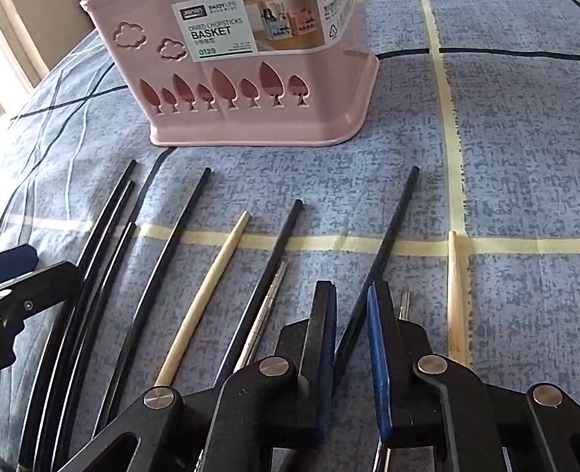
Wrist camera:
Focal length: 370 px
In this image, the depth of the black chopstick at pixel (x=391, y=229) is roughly 149 millimeters.
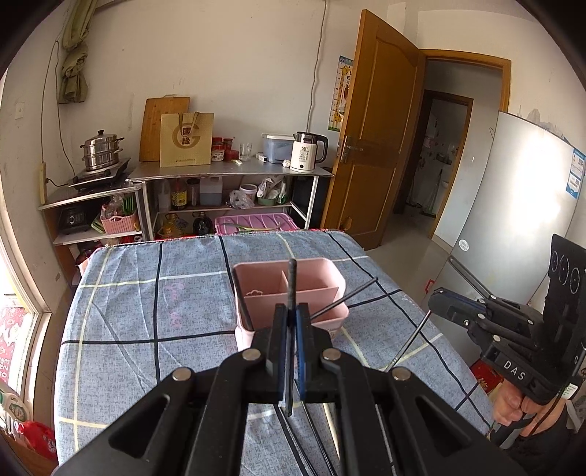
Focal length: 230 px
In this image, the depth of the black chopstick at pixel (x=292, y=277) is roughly 140 millimeters.
